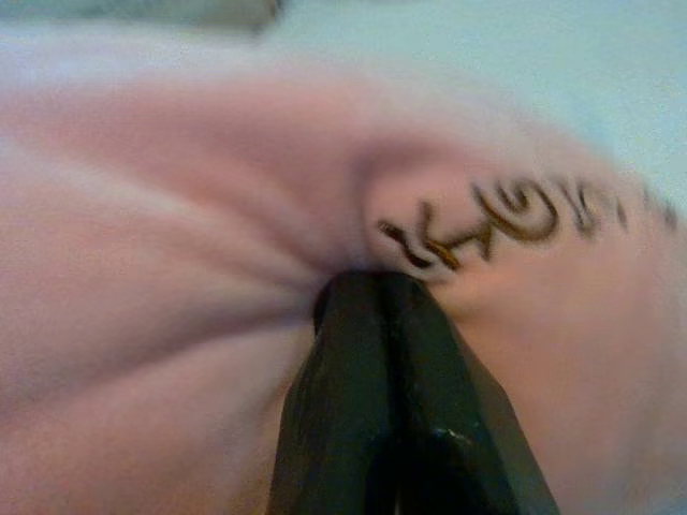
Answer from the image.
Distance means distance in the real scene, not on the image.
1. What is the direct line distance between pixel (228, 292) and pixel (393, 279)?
0.031 metres
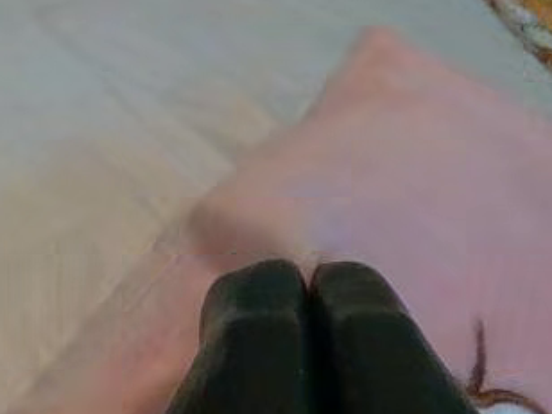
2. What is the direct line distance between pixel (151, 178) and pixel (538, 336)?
0.307 metres
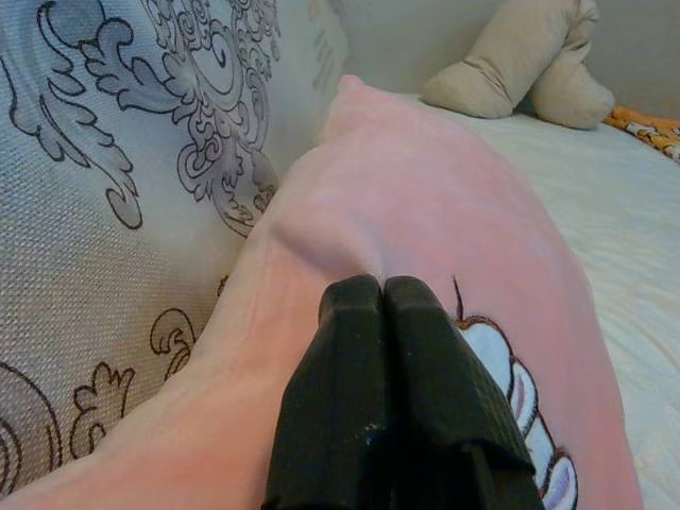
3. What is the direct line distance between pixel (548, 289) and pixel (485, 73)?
1.070 metres
